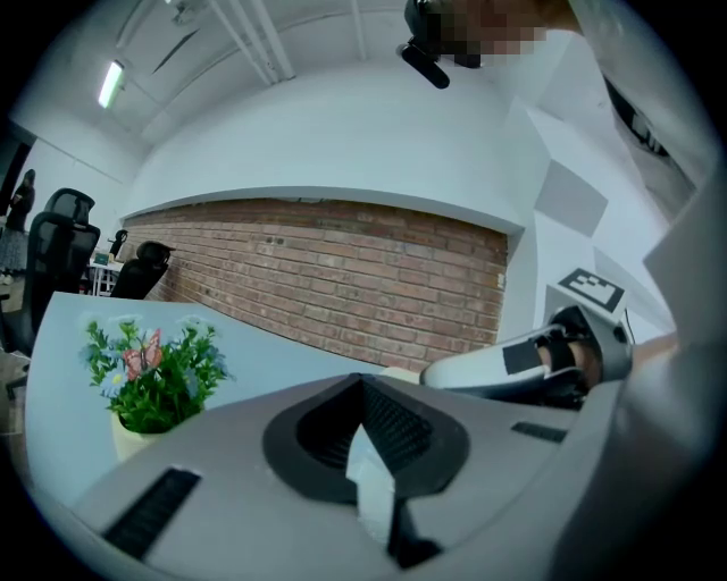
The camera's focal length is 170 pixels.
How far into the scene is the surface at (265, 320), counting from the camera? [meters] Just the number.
0.747
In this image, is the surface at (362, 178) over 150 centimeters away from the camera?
Nope.
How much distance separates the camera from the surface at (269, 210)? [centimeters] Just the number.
81.8
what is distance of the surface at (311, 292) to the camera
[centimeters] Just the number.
73.3
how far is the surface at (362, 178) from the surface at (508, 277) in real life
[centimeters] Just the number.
75.1
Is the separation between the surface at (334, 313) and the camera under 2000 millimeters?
Yep.
